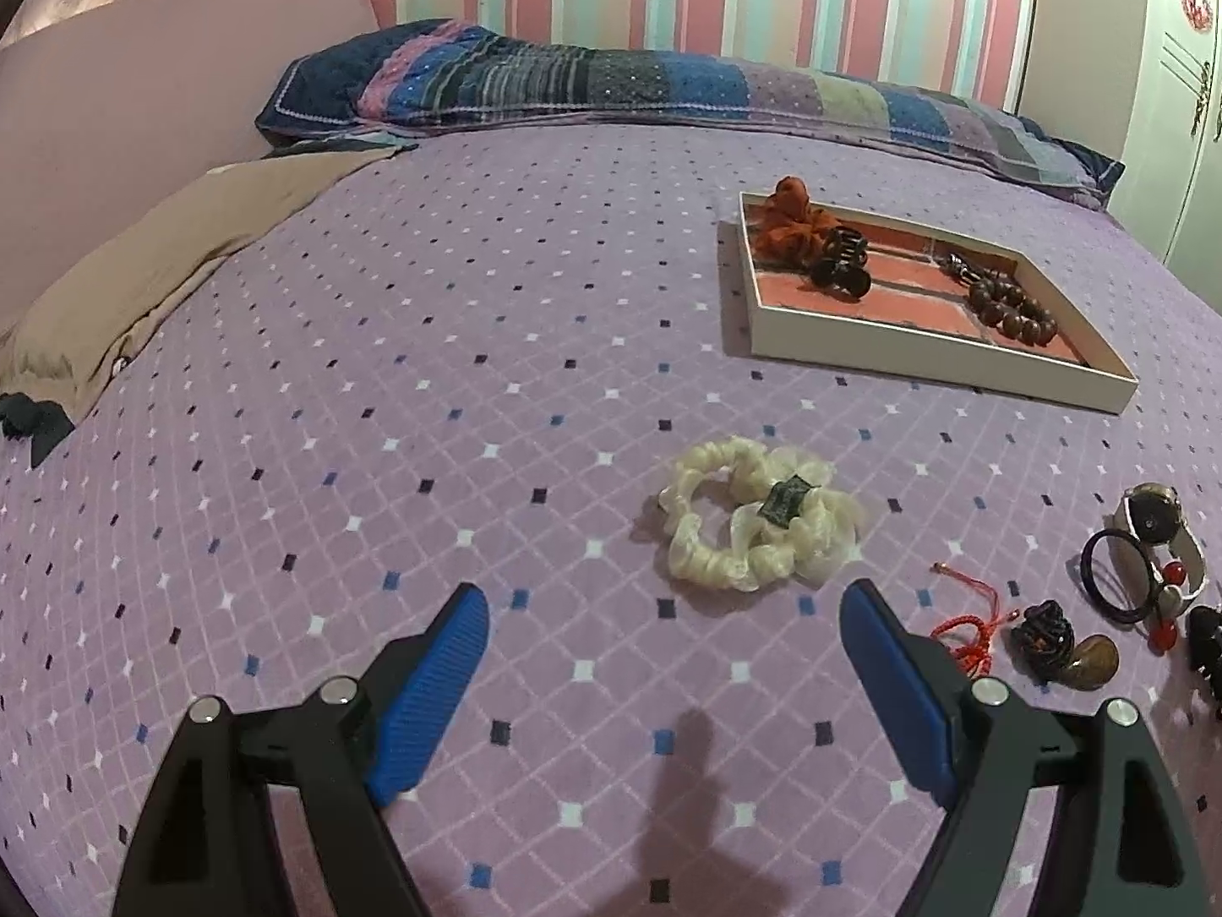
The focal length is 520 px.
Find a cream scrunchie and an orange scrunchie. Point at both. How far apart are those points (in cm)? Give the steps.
Cream scrunchie: at (766, 552), depth: about 17.4 cm
Orange scrunchie: at (793, 231), depth: about 39.1 cm
Difference in the image plane: about 22.1 cm
Depth difference = 39.1 - 17.4 = 21.7 cm
Straight-line distance = sqrt(difference in the image plane^2 + depth difference^2) = sqrt(22.1^2 + 21.7^2) = 31.0 cm
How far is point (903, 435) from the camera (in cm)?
26.2
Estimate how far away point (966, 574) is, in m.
0.195
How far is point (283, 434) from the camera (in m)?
0.233
